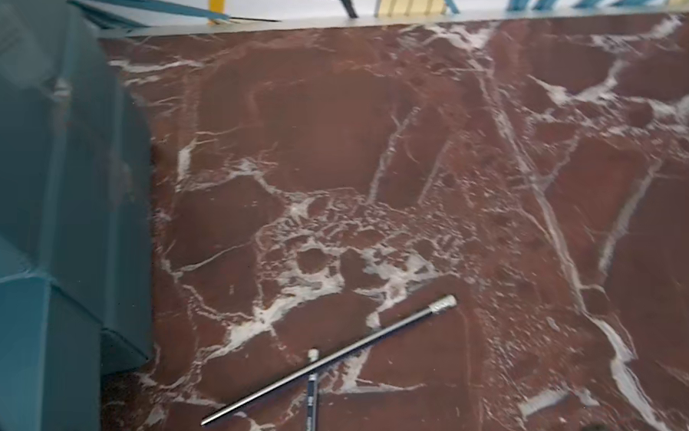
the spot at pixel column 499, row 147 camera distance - 44.7 centimetres
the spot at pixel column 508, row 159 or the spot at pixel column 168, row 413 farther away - the spot at pixel column 508, row 159
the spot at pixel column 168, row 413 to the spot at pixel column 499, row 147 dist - 32.3 centimetres
